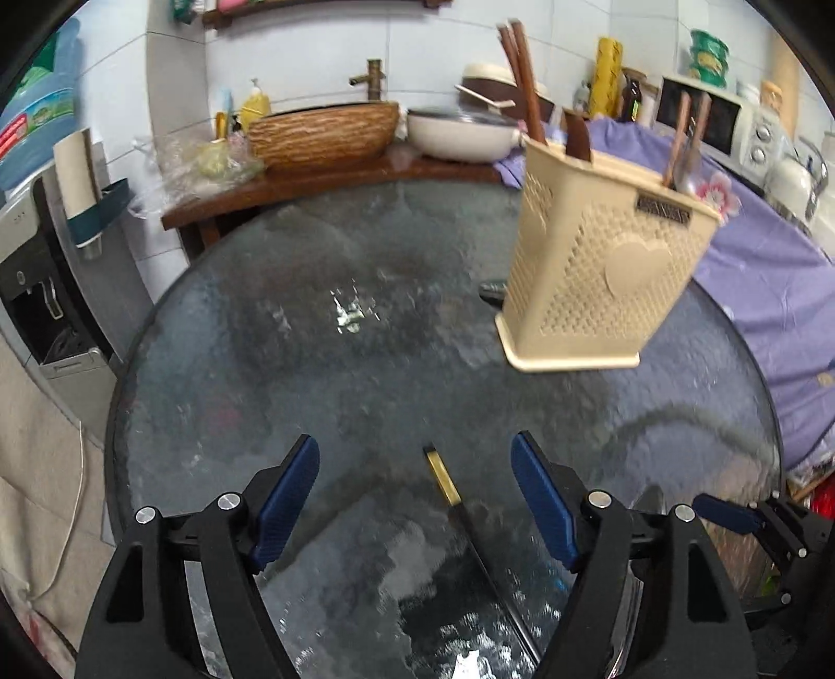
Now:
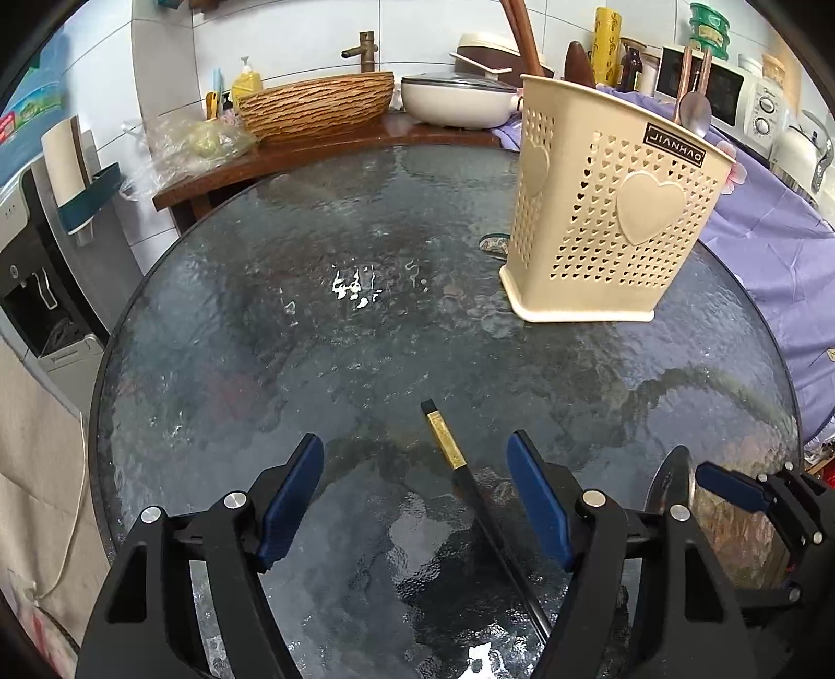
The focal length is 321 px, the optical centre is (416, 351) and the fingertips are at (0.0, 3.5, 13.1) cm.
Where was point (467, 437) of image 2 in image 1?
[462, 476]
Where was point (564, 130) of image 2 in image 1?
[560, 203]
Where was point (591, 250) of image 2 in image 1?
[580, 308]
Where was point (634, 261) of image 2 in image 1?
[620, 316]
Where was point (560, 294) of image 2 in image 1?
[550, 345]
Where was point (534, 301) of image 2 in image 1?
[526, 351]
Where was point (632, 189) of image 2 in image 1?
[621, 253]
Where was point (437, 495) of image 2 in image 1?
[434, 525]
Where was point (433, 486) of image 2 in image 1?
[432, 518]
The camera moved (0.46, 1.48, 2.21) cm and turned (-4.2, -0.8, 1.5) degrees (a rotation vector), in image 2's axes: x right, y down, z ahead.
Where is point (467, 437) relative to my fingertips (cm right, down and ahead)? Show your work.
Match in image 1: (462, 476)
Lens distortion: too large to triangulate
Depth ≈ 16.3 cm
Right of the camera ≈ 2.6 cm
Down from the camera ≈ 4.6 cm
From the fingertips = (right, down, depth) - fingertips = (2.6, 4.6, 16.3) - (0.0, 3.5, 13.1) = (2.6, 1.1, 3.2) cm
Would closing now pinch that exact spot? no
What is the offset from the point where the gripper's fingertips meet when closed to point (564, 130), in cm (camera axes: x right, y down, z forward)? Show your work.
Match in image 1: (560, 203)
Lens distortion: too large to triangulate
Depth ≈ 11.3 cm
Right of the camera ≈ 7.0 cm
Down from the camera ≈ -10.4 cm
From the fingertips = (right, down, depth) - fingertips = (7.0, -10.4, 11.3) - (0.0, 3.5, 13.1) = (7.0, -13.9, -1.8) cm
Would closing now pinch that exact spot? no
